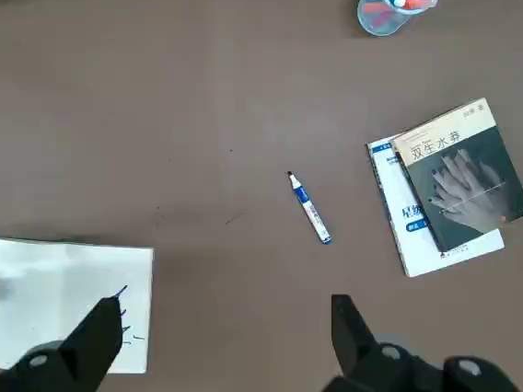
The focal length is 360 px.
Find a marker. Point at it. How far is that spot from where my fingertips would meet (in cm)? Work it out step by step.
Where the fingertips would meet: pixel (229, 297), depth ≈ 15.6 cm
Marker: pixel (301, 194), depth ≈ 59.6 cm
Ahead = object depth − fingertip depth = 59.6 − 15.6 = 44.0 cm
Right of the fingertips ≈ 9.6 cm
Down from the fingertips ≈ -1.8 cm
Straight-line distance = √(ahead² + right² + down²) = √(44.0² + 9.6² + (-1.8)²) = 45.1 cm
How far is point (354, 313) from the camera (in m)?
0.120
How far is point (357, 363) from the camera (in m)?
0.095
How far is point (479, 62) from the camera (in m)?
0.613
